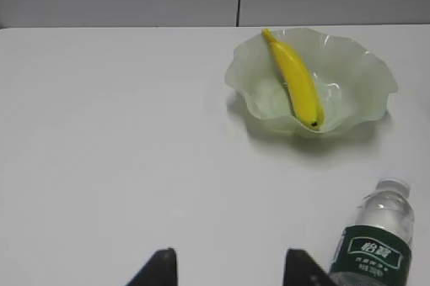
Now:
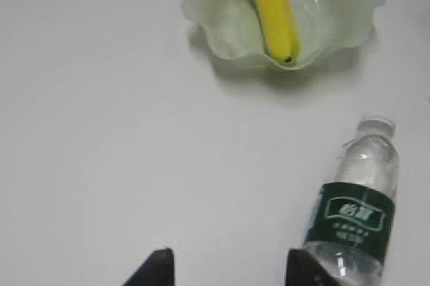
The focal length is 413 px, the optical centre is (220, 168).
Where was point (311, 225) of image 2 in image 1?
[335, 260]
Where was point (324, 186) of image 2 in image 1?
[346, 228]
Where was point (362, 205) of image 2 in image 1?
[381, 245]
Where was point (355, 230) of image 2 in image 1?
[375, 264]
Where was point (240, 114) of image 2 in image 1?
[269, 168]
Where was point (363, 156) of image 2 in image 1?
[381, 206]
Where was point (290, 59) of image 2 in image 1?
[316, 124]
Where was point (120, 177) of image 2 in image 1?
[156, 207]
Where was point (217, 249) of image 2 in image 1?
[242, 279]
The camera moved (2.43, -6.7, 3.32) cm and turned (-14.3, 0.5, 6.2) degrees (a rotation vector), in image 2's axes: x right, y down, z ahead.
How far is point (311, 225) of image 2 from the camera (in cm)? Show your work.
In image 1: (335, 260)
Lens distortion: small
Corrected for the turn = (335, 260) rotated by (14.3, -0.5, -6.2) degrees = (332, 143)
Parallax in y = 143 - 225 = -82 px
Pixels from centre = 143 - 168 = -25 px
Depth = (focal length * move down - pixels from centre * move ahead) / parallax = (413 * (-6.7) - (-25) * 3.32) / (-82) = (-2767.1 - (-83)) / (-82) = -2684.1 / (-82) = 32.7 cm
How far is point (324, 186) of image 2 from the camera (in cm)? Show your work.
In image 1: (346, 228)
Lens distortion: small
Corrected for the turn = (346, 228) rotated by (14.3, -0.5, -6.2) degrees = (342, 111)
Parallax in y = 111 - 186 = -75 px
Pixels from centre = 111 - 168 = -57 px
Depth = (focal length * move down - pixels from centre * move ahead) / parallax = (413 * (-6.7) - (-57) * 3.32) / (-75) = (-2767.1 - (-189.24)) / (-75) = -2577.86 / (-75) = 34.4 cm
